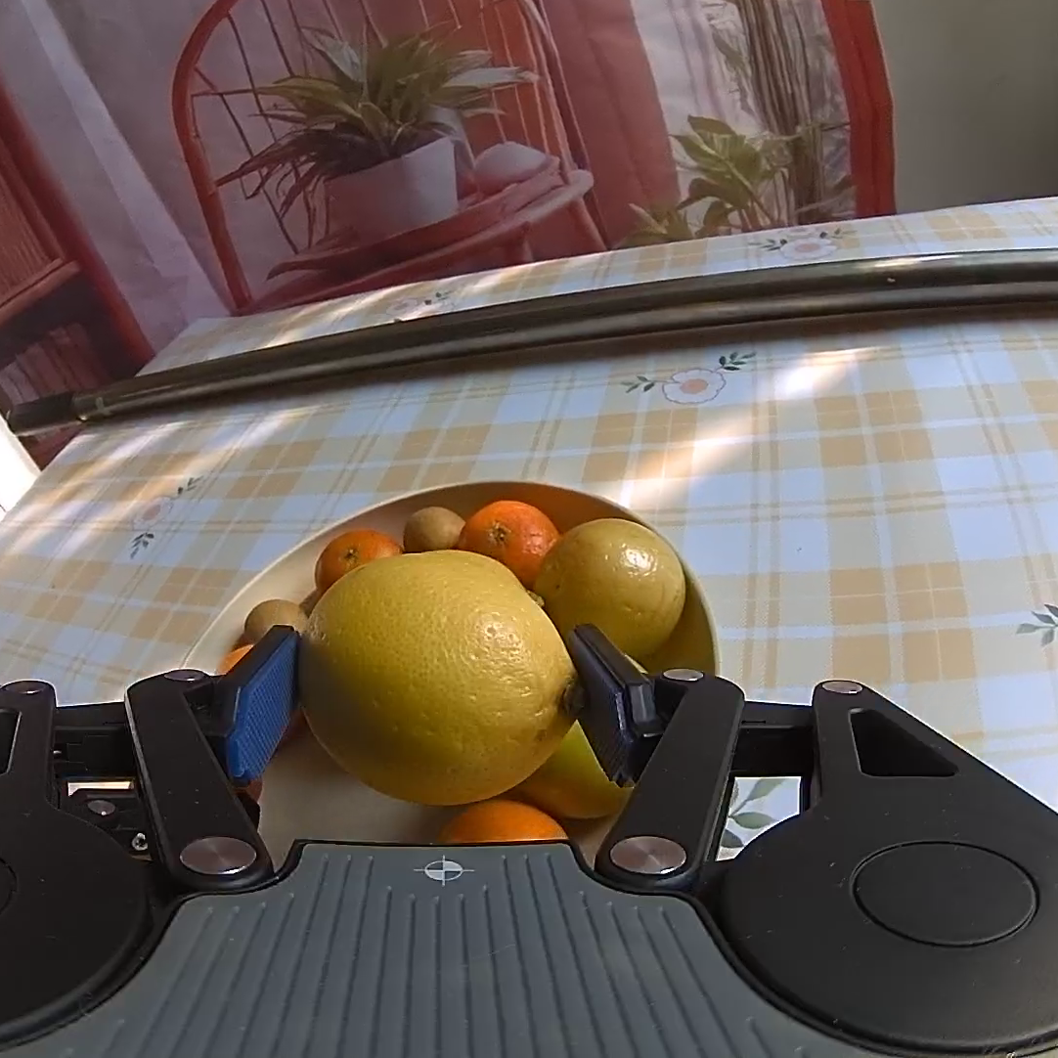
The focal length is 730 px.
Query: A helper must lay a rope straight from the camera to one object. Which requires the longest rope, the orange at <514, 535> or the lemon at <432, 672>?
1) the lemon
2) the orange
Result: 2)
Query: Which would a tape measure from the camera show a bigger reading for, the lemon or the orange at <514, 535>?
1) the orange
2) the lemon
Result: 1)
